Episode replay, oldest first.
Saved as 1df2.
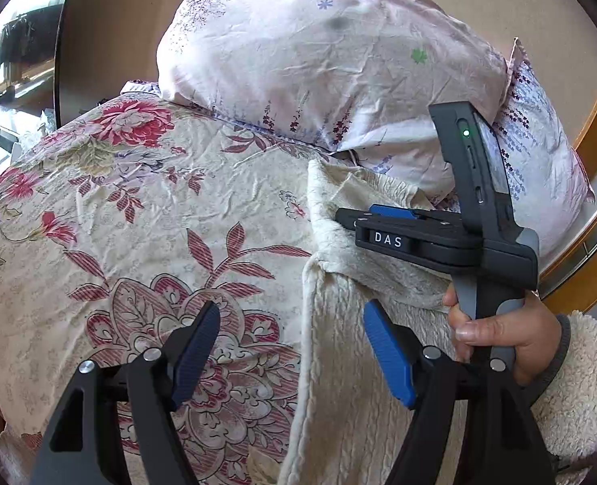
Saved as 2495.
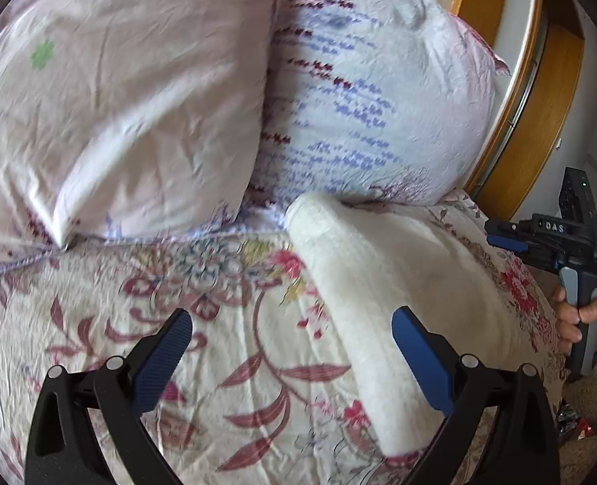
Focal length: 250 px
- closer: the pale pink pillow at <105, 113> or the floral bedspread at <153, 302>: the pale pink pillow
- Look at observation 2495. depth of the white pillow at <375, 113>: 23.4 cm
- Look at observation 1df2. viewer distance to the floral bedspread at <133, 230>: 16.2 cm
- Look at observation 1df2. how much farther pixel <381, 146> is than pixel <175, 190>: 10.4 cm
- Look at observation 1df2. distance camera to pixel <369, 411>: 13.7 cm
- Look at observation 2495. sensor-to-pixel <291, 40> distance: 18.7 cm
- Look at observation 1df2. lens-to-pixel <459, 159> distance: 11.1 cm
